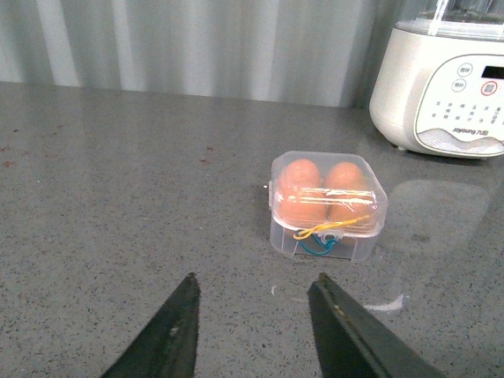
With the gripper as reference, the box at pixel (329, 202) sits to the right.
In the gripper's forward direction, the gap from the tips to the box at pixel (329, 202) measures 185 millimetres.
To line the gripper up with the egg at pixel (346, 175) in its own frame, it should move 112 millimetres to the right and 69 millimetres down.
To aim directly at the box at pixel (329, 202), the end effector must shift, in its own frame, down.
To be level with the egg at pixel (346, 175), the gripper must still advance 230 millimetres.
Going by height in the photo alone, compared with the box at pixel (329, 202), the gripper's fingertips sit lower.
